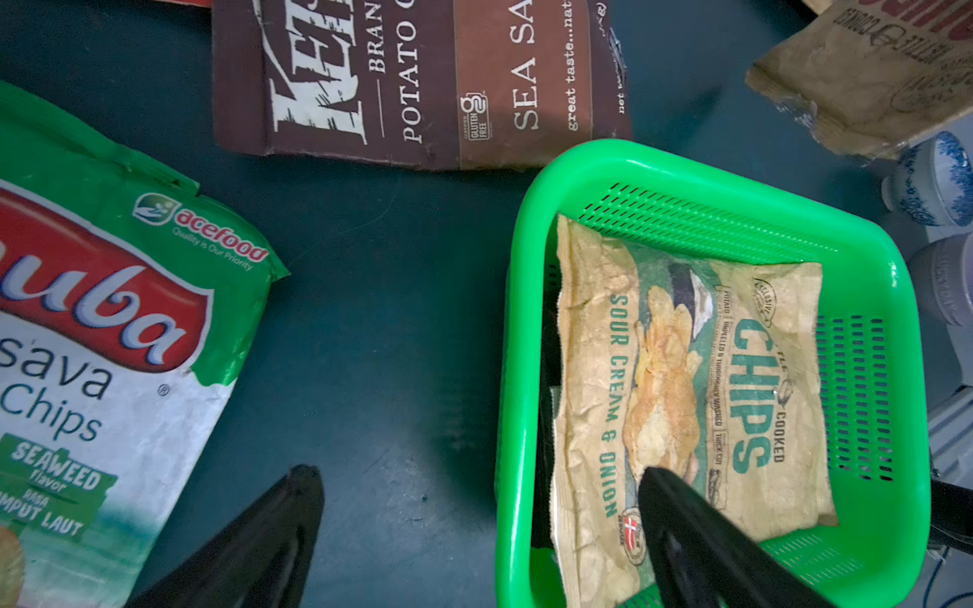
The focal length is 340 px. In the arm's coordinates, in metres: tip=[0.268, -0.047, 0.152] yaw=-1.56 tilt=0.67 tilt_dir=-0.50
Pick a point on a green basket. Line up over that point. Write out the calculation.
Green basket: at (643, 195)
Going straight down, the gripper lands at: (403, 399)
Offset right in the image: about 0.132 m
Offset up in the image: about 0.120 m
Image right, in the arm's axes = (cos(yaw), sin(yaw)) = (cos(-1.56), sin(-1.56)) = (0.011, -1.000)
Image up, in the arm's axes = (-sin(yaw), cos(yaw)) = (1.000, 0.011)
Move = offset right * image right + offset up * image up = 0.132 * (0.011, -1.000) + 0.120 * (1.000, 0.011) = (0.121, -0.131) m
Target = tip + move = (0.268, -0.047) + (0.121, -0.131) = (0.389, -0.178) m
Distance to move = sqrt(0.121^2 + (-0.131)^2) = 0.178 m
Lined up to begin with (within 0.02 m)? 0.178 >= 0.02, so no
